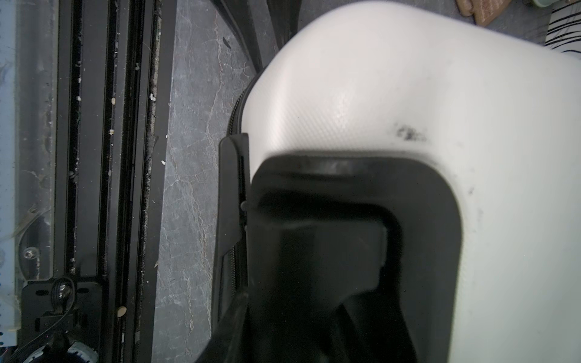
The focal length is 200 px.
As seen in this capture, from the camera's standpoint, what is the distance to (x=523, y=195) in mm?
66

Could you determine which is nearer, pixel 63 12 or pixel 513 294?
pixel 513 294

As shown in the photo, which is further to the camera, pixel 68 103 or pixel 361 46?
pixel 68 103

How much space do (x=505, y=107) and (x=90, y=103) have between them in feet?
1.073

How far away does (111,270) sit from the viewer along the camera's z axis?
0.805 feet

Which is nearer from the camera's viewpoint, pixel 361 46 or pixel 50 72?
pixel 361 46

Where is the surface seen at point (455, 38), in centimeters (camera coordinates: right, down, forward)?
(5.6, -4.3, 6.6)

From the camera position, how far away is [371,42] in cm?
6.4

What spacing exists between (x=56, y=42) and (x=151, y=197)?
170 mm

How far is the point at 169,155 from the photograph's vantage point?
0.824ft

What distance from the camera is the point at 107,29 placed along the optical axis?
216 mm

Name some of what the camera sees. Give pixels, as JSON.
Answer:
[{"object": "black handle", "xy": [232, 194]}]

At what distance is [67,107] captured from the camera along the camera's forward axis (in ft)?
0.704

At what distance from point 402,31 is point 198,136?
0.795 ft

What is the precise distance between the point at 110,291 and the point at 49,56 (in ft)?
0.815

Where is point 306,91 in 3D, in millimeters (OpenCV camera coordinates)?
(7, -27, 67)

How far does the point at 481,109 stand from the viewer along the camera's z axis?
6.5 cm

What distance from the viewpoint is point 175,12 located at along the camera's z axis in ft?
0.771
